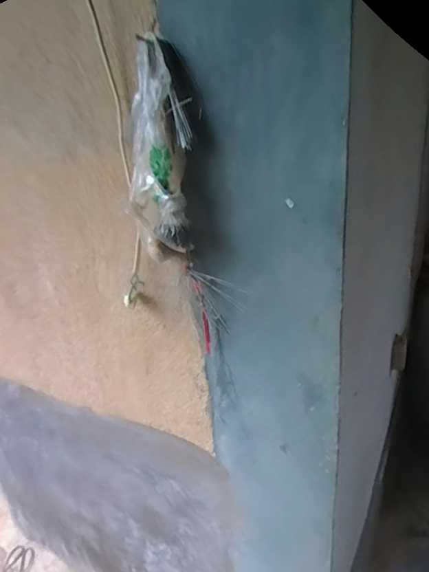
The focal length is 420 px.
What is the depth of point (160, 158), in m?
0.55
